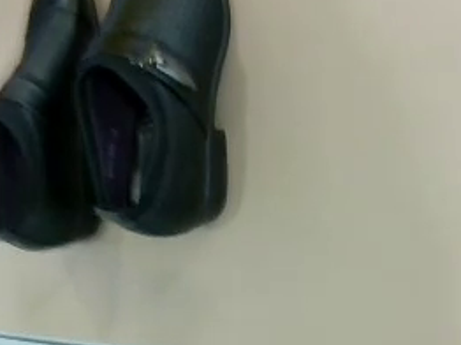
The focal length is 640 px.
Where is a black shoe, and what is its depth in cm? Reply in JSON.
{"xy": [148, 74], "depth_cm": 41.1}
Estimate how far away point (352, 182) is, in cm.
42.5
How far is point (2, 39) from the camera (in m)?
0.622
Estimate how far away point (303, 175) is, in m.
0.445
